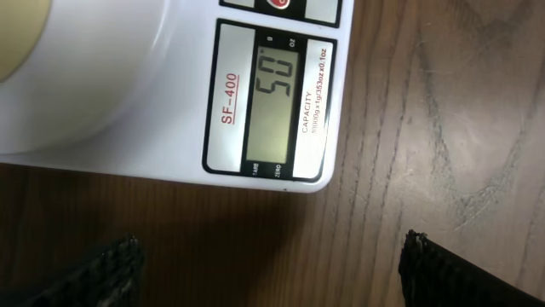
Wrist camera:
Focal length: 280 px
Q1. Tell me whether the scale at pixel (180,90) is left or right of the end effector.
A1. Left.

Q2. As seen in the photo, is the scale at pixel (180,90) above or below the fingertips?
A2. The scale at pixel (180,90) appears above the fingertips in the photo.

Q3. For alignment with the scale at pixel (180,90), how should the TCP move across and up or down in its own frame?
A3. Go 40 mm to the left and 44 mm up.

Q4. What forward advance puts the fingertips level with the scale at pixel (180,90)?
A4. The scale at pixel (180,90): 50 mm.

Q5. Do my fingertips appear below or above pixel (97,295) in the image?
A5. The fingertips appear above pixel (97,295) in the image.

